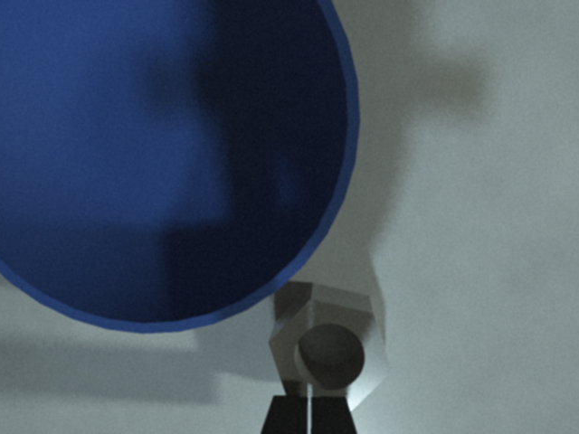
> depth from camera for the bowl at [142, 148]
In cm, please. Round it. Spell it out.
fifteen centimetres
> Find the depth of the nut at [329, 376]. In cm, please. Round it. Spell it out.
fifteen centimetres
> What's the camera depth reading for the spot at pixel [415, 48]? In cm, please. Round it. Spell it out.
fourteen centimetres
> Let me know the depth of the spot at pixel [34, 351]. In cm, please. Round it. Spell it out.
seventeen centimetres
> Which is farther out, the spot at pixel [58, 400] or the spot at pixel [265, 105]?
the spot at pixel [58, 400]
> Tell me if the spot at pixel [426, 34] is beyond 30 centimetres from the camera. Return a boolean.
false
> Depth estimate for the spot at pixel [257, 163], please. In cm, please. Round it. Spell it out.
fifteen centimetres
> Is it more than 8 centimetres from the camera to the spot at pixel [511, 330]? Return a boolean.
true
